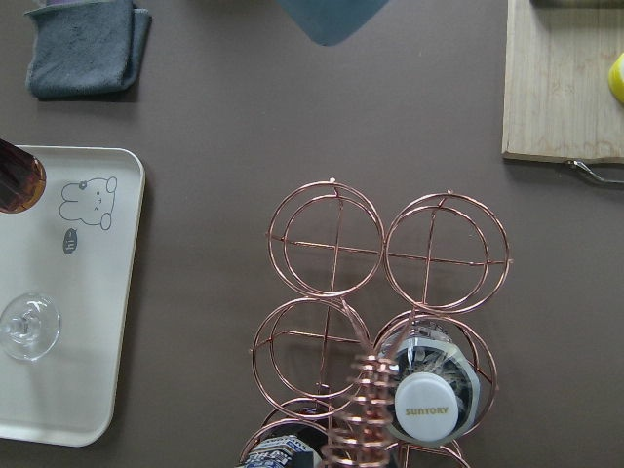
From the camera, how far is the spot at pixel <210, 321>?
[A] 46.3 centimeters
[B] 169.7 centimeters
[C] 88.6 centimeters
A
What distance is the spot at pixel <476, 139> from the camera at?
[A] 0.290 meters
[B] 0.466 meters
B
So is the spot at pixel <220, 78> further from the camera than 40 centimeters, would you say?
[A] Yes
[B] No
A
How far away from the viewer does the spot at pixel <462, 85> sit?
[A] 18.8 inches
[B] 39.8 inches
A
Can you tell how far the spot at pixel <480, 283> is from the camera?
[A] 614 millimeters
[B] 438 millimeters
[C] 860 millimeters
B
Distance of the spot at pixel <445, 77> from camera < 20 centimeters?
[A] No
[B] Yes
A
